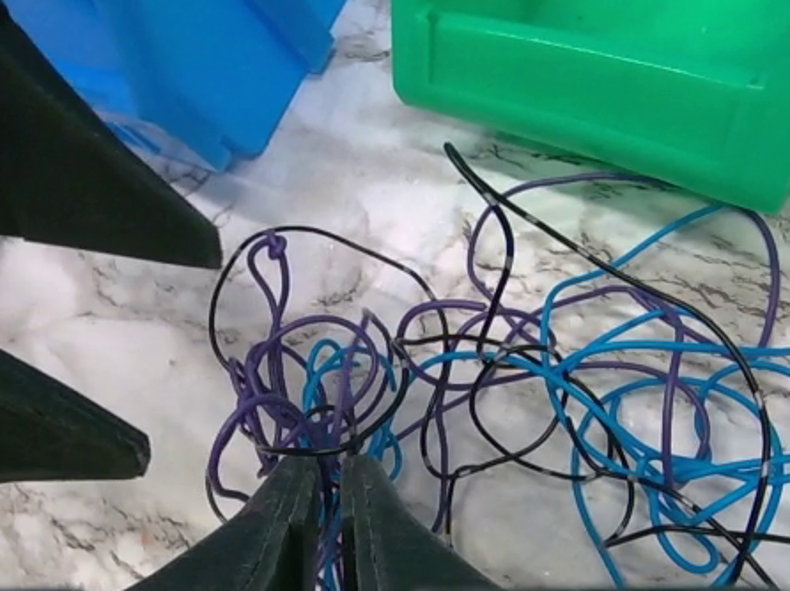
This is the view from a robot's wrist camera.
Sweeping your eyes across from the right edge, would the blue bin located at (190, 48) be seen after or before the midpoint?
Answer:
After.
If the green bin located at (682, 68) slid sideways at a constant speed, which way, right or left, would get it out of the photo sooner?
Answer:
Right.
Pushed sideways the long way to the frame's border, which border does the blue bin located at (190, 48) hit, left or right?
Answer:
Right.
